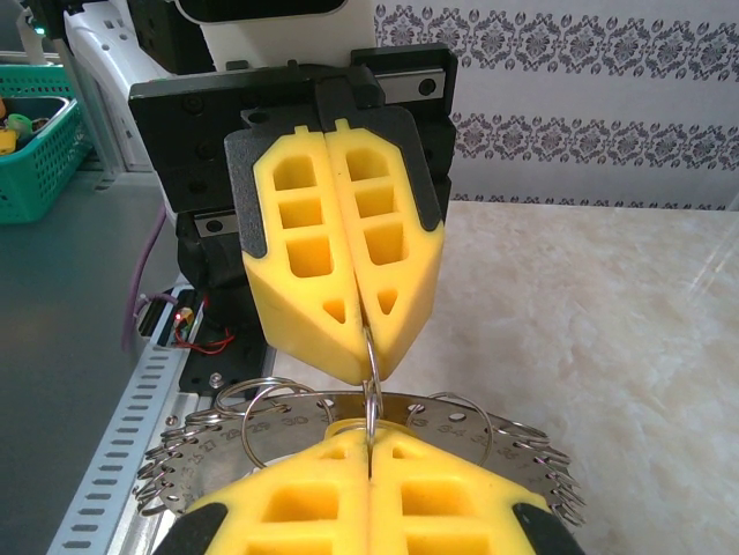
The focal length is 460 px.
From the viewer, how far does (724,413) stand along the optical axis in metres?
0.417

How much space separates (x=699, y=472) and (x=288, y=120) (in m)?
0.436

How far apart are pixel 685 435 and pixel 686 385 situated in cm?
6.0

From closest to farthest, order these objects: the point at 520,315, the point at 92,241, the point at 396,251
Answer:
the point at 396,251 < the point at 520,315 < the point at 92,241

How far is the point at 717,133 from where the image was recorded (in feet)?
2.229

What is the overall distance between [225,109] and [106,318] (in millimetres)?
419

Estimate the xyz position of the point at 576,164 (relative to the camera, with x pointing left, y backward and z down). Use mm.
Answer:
(-327, -713, -186)

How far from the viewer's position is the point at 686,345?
479 mm

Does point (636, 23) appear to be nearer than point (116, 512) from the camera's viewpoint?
No

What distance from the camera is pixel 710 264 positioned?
23.05 inches

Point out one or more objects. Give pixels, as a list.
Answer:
- keyring [303,422]

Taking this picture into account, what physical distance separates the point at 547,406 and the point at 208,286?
324 mm

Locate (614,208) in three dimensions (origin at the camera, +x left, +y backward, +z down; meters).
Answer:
(-0.369, -0.678, -0.111)

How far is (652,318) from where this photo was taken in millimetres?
506

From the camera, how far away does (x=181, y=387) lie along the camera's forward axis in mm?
409

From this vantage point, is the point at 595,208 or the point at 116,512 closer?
the point at 116,512

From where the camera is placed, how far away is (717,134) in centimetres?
68.1

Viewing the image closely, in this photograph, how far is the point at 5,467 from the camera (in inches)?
13.86
